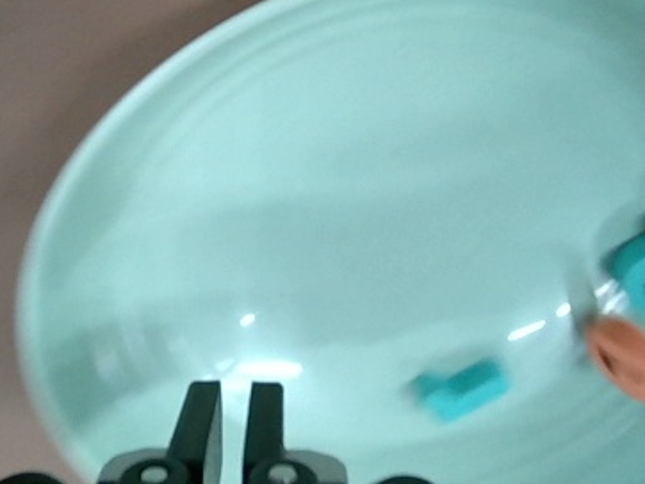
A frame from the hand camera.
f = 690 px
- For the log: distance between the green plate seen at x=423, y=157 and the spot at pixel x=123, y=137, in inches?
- 2.8 in
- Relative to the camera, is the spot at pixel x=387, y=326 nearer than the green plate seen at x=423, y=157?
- no
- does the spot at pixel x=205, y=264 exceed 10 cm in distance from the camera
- yes
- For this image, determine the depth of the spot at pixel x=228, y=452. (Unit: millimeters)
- 218 mm
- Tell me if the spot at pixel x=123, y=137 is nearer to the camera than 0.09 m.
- no
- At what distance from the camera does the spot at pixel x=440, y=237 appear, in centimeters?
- 18.5 cm
